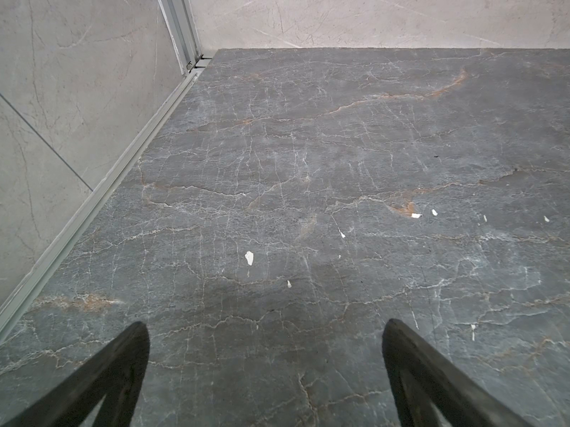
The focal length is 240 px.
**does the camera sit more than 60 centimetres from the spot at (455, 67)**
No

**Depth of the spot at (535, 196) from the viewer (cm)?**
19.9 centimetres

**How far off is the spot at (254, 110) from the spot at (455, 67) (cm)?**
25.0 centimetres

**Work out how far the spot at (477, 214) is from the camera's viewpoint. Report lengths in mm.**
191 millimetres

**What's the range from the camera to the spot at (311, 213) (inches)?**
7.7 inches

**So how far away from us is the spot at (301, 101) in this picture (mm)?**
283 millimetres

